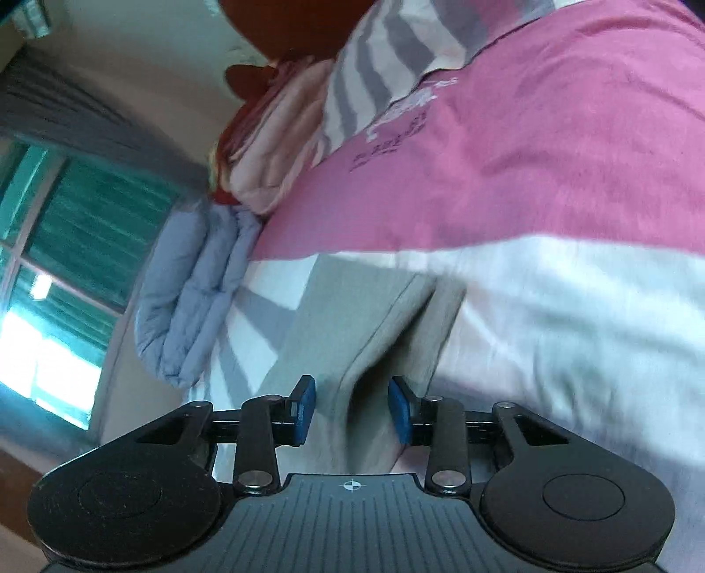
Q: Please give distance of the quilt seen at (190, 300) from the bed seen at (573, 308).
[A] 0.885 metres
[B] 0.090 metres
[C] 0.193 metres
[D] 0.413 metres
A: A
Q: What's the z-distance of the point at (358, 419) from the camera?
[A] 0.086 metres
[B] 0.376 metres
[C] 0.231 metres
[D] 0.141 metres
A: D
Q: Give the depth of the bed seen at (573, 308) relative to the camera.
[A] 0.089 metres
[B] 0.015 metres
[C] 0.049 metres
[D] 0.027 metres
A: A
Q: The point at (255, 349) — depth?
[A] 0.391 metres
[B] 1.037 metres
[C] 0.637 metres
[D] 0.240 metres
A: A
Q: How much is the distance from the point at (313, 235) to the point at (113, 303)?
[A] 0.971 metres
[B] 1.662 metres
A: B
